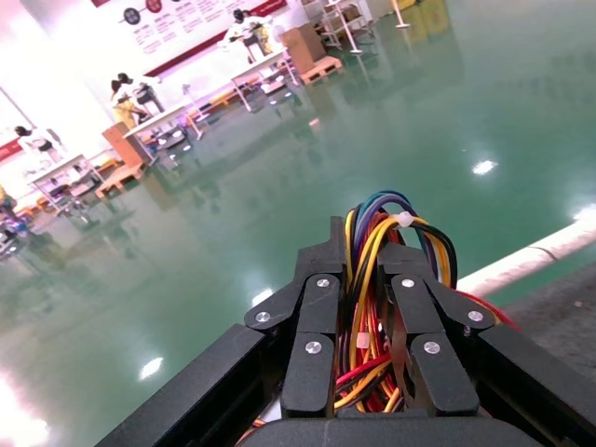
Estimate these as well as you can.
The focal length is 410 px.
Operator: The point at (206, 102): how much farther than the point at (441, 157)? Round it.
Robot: 21 ft
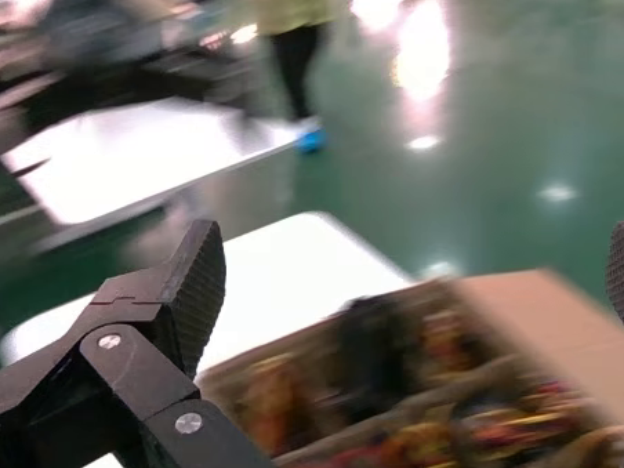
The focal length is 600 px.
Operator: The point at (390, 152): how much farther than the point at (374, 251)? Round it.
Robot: 2 ft
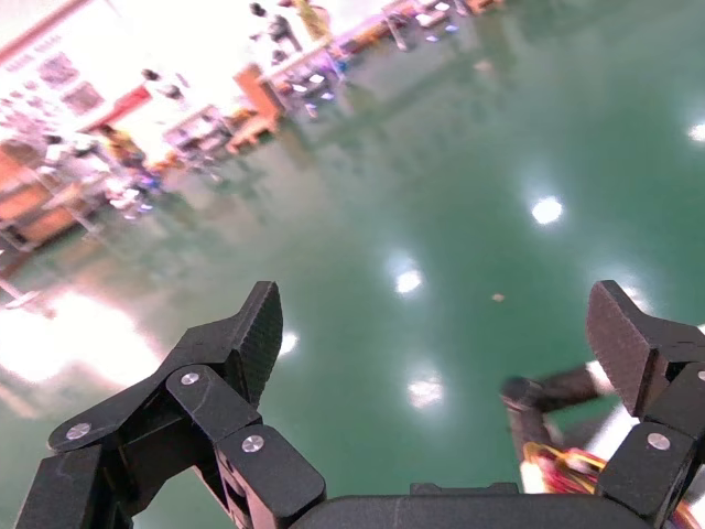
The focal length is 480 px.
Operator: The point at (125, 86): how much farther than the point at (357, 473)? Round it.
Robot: 22 ft
